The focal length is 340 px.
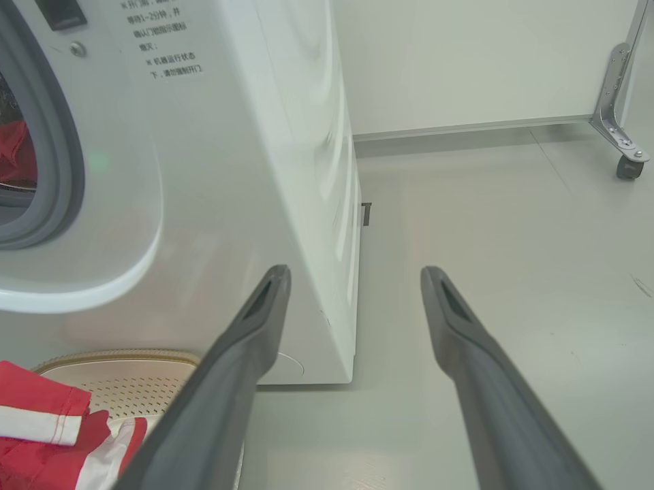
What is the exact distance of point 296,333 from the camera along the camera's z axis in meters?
0.347

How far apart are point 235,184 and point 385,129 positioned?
68.7 centimetres

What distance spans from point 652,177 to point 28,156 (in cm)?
103.7

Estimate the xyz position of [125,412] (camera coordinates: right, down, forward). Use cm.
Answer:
(-27.7, 22.8, 44.2)

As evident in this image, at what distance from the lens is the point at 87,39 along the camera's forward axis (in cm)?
18.9

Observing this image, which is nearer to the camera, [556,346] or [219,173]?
[219,173]

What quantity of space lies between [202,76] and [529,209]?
67.4 centimetres

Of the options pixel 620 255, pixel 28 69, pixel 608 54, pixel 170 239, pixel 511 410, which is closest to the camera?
pixel 511 410

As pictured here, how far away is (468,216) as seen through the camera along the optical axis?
68.7 cm

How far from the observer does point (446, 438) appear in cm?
37.8

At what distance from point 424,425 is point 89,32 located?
47.1 cm

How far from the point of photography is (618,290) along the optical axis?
0.483m

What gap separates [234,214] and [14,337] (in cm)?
37.5

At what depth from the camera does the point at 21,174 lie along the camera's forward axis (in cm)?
35.0

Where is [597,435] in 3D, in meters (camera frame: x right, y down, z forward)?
(0.312, 0.220, 0.347)

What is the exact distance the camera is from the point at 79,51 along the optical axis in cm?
19.3

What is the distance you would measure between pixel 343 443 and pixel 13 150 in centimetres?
48.1

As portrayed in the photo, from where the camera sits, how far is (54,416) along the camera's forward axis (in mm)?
265

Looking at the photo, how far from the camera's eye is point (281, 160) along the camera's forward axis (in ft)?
0.752

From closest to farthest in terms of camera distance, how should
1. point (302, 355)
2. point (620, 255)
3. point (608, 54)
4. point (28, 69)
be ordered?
point (28, 69)
point (302, 355)
point (620, 255)
point (608, 54)

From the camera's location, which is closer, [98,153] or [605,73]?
[98,153]

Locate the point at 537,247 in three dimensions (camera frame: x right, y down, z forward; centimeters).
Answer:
(37.9, 0.3, 58.6)

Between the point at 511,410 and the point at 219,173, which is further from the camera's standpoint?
the point at 219,173
